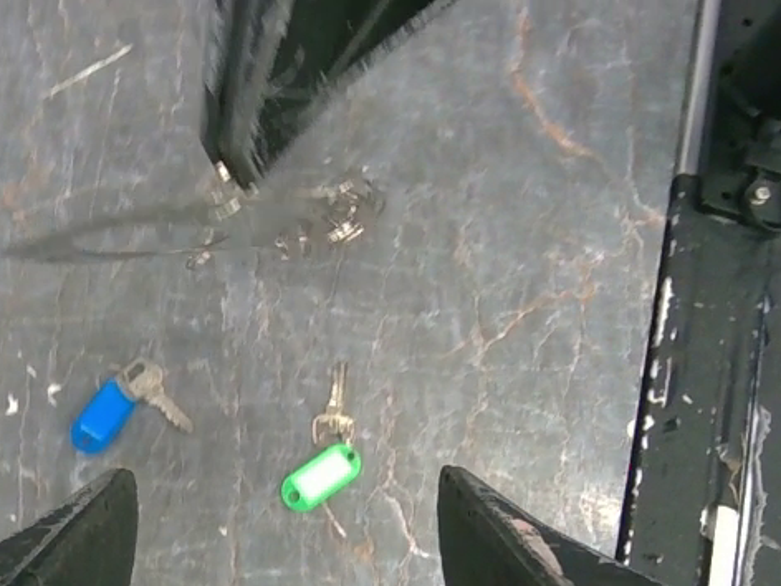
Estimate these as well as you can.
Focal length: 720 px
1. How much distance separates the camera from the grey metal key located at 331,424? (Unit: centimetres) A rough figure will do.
41
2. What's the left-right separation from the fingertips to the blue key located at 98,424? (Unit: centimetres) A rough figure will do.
left by 10
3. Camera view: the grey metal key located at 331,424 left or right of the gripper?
right
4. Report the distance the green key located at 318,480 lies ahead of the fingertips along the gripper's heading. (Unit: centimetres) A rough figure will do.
13
